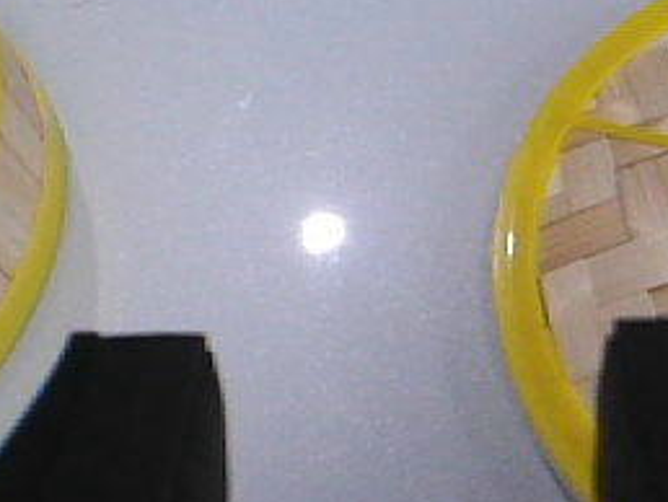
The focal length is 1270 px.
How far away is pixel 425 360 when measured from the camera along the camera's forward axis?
0.394 metres

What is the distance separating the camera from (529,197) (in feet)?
1.275

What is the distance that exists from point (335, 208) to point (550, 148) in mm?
76

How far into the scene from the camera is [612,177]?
380 mm

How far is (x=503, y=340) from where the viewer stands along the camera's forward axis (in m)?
0.372

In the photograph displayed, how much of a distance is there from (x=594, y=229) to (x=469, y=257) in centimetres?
4.7

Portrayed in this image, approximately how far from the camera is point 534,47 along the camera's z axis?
44.0cm

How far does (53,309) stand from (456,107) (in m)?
0.151

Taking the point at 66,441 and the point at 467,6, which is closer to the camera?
the point at 66,441

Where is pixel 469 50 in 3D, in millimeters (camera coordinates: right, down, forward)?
(48, -71, 445)

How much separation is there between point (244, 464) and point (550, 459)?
90 millimetres

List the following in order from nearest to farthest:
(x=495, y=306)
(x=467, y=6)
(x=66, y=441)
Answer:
(x=66, y=441) → (x=495, y=306) → (x=467, y=6)

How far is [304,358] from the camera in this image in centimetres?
40.3

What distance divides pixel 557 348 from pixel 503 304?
0.072ft

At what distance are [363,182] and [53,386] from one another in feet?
1.068

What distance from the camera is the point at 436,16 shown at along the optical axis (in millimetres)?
456

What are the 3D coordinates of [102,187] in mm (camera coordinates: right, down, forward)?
(-81, -22, 451)

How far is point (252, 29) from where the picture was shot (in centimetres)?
47.1

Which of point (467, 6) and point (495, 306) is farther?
point (467, 6)

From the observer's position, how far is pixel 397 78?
1.465 ft

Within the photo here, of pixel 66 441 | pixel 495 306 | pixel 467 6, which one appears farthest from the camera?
pixel 467 6

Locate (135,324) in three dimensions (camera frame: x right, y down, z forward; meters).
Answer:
(-0.064, 0.023, 0.424)
